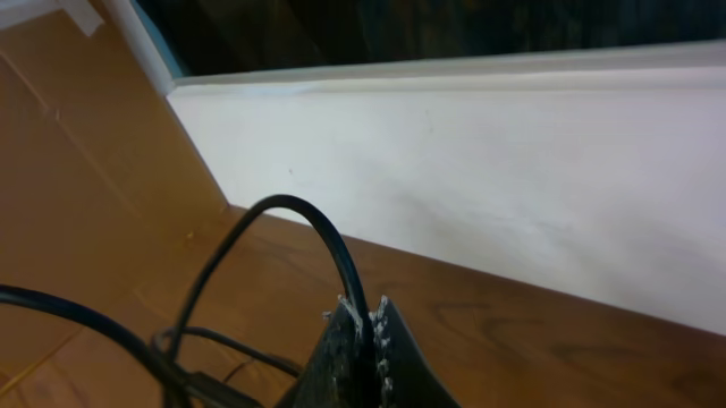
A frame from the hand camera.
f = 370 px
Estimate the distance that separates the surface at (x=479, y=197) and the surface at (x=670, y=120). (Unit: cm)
About 25.3 centimeters.
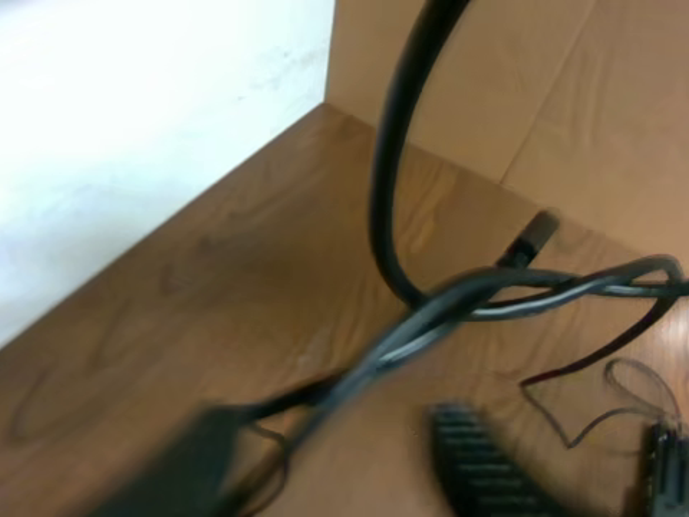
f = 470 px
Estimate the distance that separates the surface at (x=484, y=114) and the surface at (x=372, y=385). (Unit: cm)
About 53.5 centimeters.
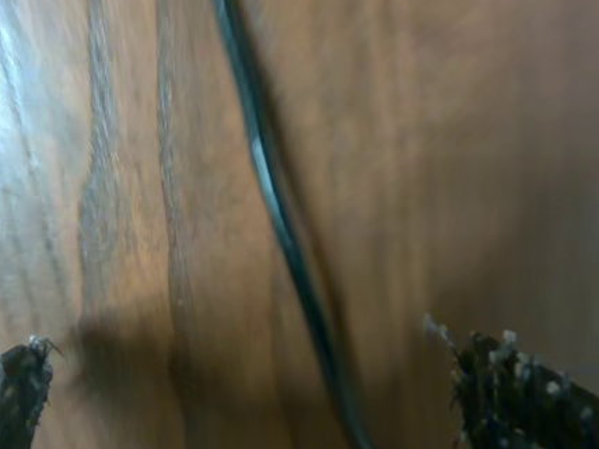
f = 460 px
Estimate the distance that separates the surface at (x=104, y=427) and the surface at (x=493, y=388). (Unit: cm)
About 9.1 centimeters.
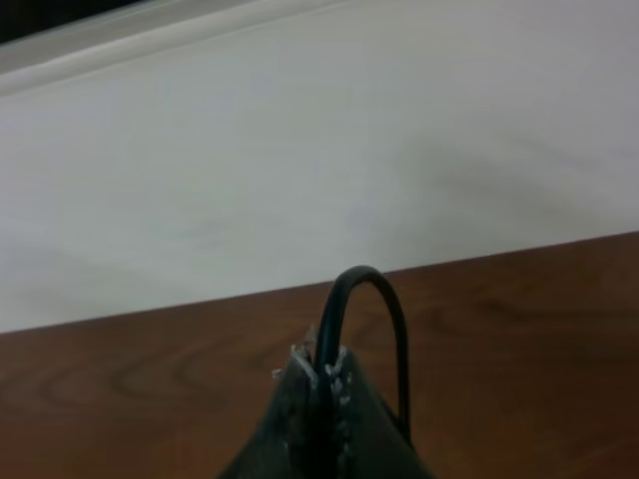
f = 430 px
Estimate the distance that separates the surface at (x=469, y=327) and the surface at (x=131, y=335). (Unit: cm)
About 46.5 centimeters.
